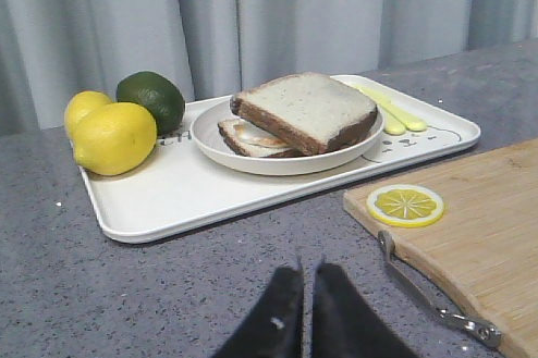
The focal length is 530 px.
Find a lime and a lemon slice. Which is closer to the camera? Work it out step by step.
Lime: at (149, 90), depth ≈ 55.8 cm
Lemon slice: at (396, 205), depth ≈ 41.0 cm
Compare the depths: 41.0 < 55.8
Closer: lemon slice
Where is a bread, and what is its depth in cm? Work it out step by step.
Position in the image: (315, 112)
Edge pixels: (264, 84), (360, 140)
Apparent size = √((360 - 264)² + (140 - 84)²) = 111 px
True size ≈ 11.2 cm
Depth = focal length × true size / apparent size = 530 × 11.2 / 111 = 53.5 cm
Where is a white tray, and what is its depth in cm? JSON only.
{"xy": [179, 192], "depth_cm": 47.7}
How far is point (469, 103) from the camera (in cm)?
65.5
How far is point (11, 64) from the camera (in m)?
0.620
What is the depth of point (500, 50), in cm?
85.6
